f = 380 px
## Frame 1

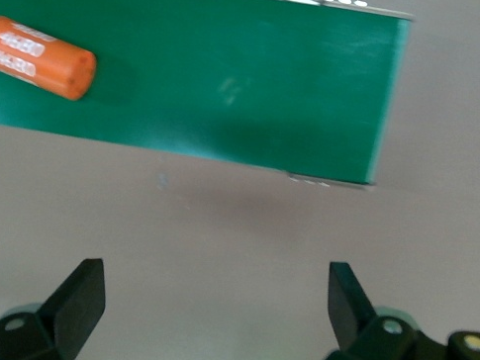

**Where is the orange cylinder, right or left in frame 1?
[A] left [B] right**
[A]

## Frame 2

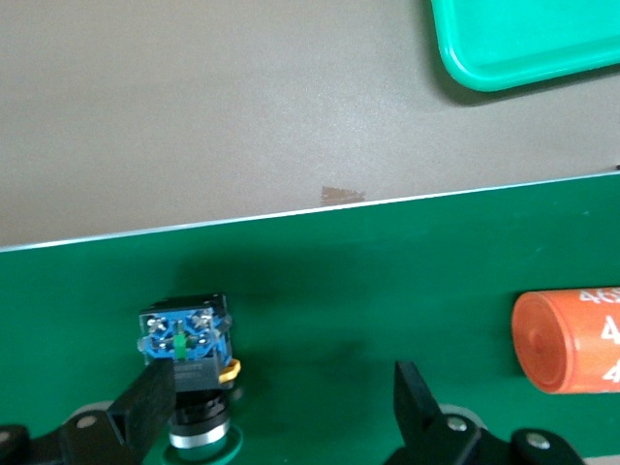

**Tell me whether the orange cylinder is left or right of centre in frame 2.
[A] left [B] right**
[B]

